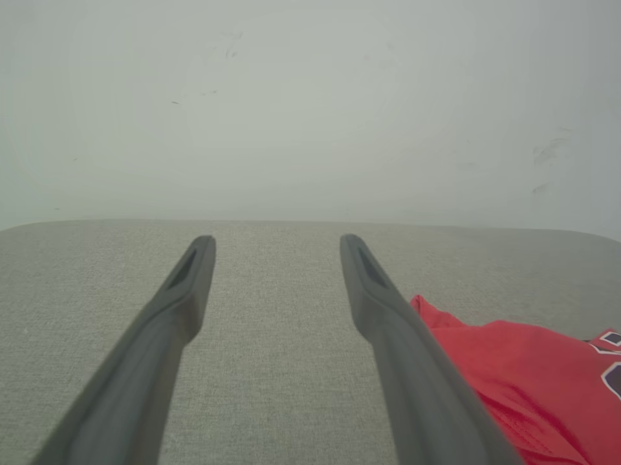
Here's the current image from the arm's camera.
### is the spot at (596, 124) more distant from the lens than the spot at (101, 72)
Write 1 for yes and 0 for no.
1

### how far apart the spot at (596, 124) and the spot at (414, 236)
Report lengths in centimetres.
around 63.4 cm

### Compute the depth of the spot at (141, 294) in camera coordinates. Report lengths in centimetres.
around 31.4 cm

### How far off is the spot at (414, 236) from whoever took this picture (centimetres)?
around 50.8 cm

### I want to know how far the spot at (141, 294) is from the spot at (104, 230). Report lengths in centimetres.
around 19.1 cm

### I'd like the distance from the camera to the spot at (104, 230). Report lengths in centimetres.
around 43.9 cm

### Looking at this photo, what's the depth of the spot at (44, 191) (centimetres)?
around 62.1 cm

